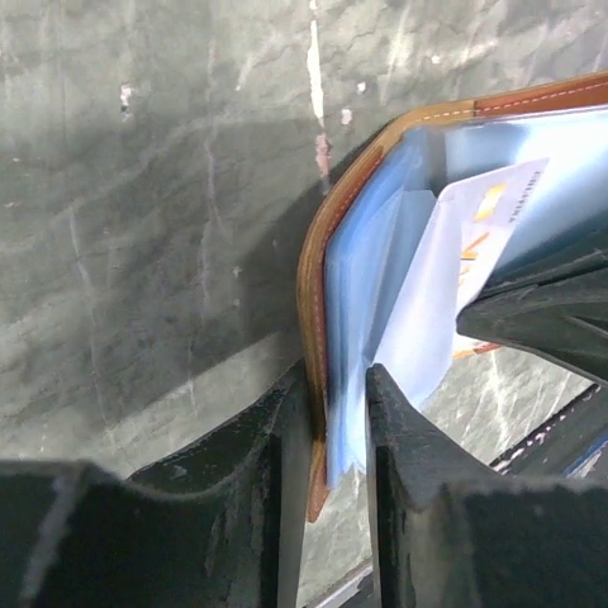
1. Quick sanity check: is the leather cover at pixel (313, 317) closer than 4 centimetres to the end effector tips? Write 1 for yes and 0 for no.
1
